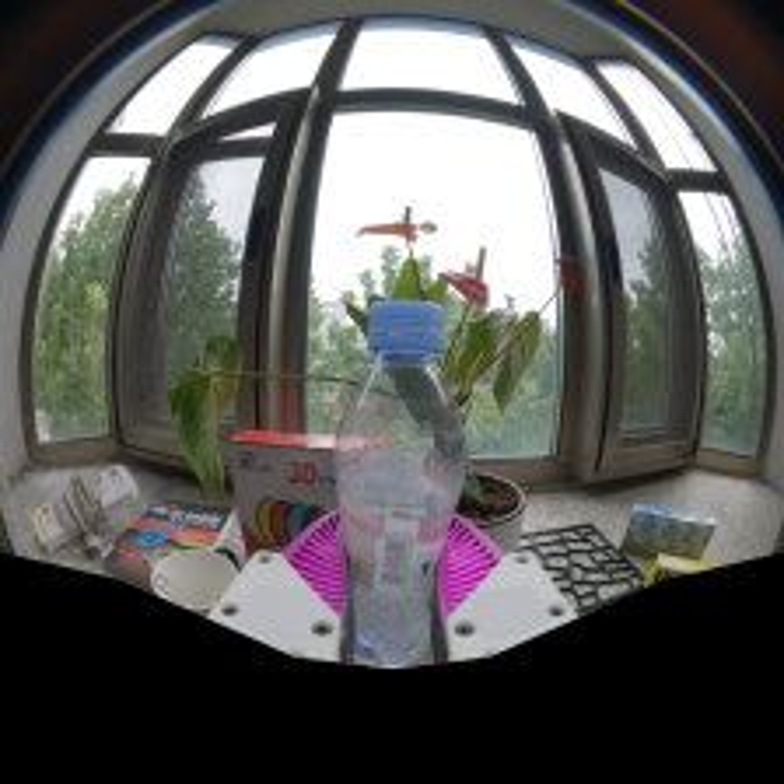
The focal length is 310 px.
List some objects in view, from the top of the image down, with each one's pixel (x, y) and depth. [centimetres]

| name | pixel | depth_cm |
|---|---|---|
| potted anthurium plant | [498, 348] | 37.6 |
| red and white box | [285, 481] | 35.8 |
| black lattice tray | [589, 572] | 33.9 |
| white cup | [190, 579] | 20.0 |

